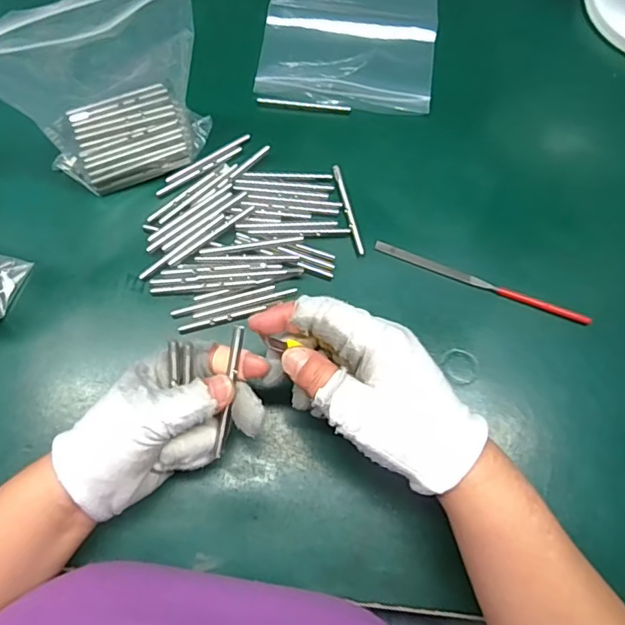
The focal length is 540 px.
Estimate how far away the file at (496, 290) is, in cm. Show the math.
Edges: (374, 245), (590, 324)
True size ≈ 17.1 cm
Apparent size = √((590 − 374)² + (324 − 245)²) = 230 px
Depth = focal length × true size ÷ apparent size = 540 × 17.1 ÷ 230 = 40.1 cm
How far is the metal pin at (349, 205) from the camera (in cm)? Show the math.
Edges: (334, 165), (362, 256)
True size ≈ 7.4 cm
Apparent size = √((362 − 334)² + (256 − 165)²) = 95 px
Depth = focal length × true size ÷ apparent size = 540 × 7.4 ÷ 95 = 42.1 cm
